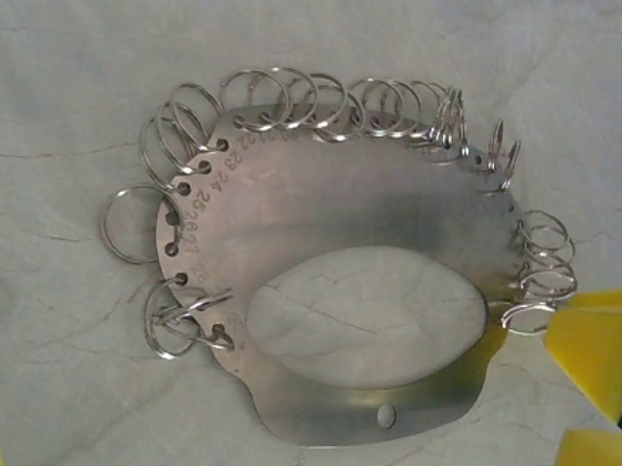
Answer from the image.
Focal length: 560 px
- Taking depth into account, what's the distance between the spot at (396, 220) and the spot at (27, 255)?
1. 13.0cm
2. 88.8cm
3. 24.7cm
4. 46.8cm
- 1
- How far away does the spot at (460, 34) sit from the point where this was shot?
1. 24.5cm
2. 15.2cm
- 1
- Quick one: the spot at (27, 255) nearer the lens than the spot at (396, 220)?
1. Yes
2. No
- 1
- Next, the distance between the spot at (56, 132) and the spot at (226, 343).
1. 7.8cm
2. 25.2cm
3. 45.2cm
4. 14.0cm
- 1
